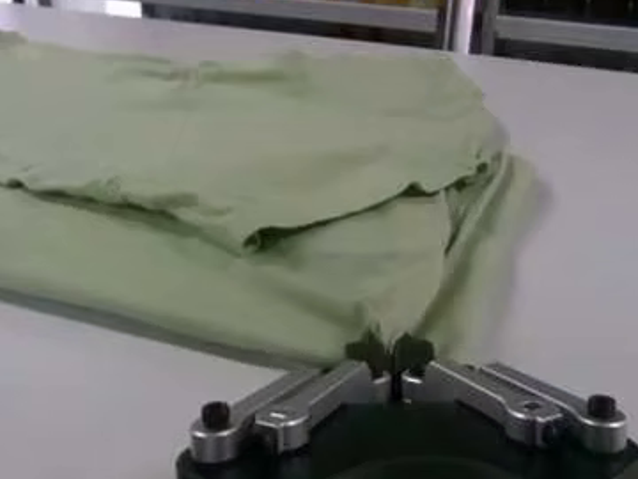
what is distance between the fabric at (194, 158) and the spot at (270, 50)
25.7 centimeters.
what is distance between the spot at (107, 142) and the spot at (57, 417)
23.5 centimeters.
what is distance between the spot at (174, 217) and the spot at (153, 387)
11.4 centimeters.
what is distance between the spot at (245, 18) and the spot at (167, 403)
133.2 centimeters.
